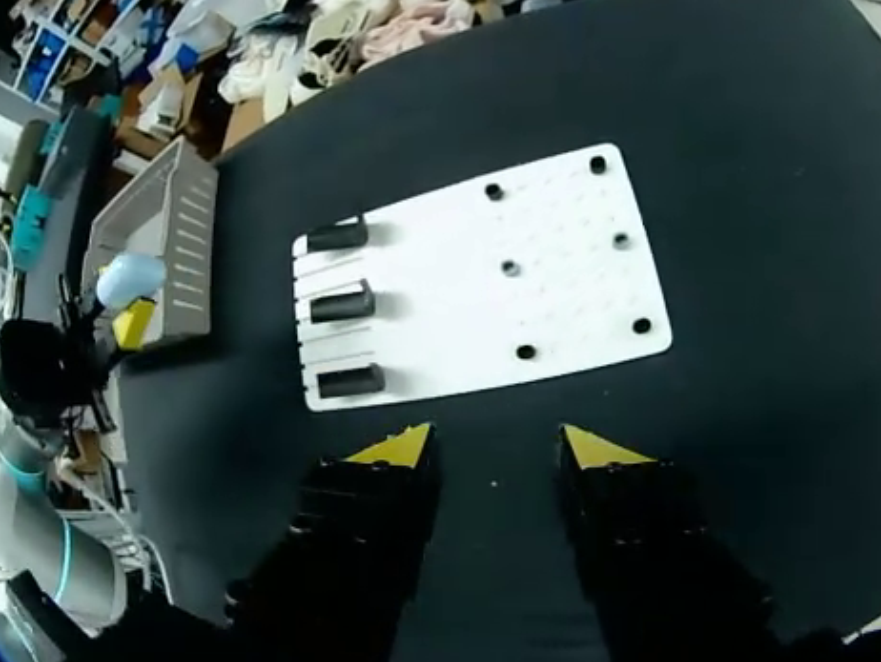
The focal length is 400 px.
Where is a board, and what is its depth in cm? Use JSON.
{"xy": [481, 277], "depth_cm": 29.4}
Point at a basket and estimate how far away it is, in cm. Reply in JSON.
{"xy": [176, 247], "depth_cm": 33.8}
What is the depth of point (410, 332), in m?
0.300
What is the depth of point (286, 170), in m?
0.384
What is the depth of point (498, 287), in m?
0.290
